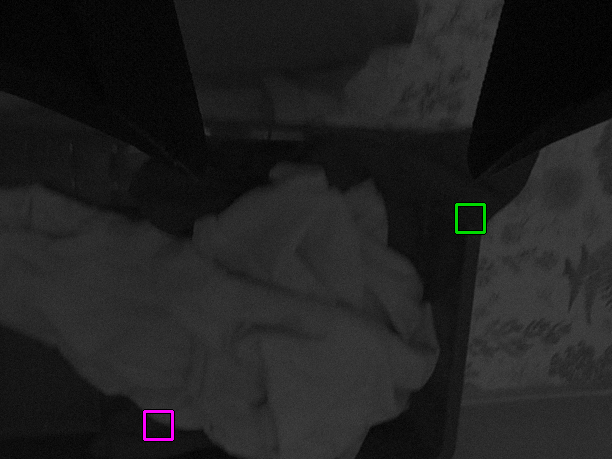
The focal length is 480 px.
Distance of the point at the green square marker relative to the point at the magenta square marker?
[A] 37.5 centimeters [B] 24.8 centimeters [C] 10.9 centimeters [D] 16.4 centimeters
B
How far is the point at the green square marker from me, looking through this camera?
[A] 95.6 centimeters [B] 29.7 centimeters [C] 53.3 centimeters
B
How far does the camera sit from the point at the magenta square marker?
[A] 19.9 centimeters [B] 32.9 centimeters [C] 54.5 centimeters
B
